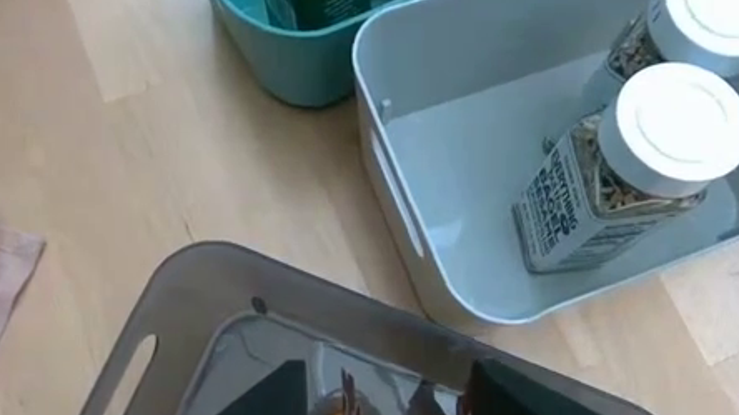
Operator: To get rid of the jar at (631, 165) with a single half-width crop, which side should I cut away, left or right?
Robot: right
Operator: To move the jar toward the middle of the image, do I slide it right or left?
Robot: left
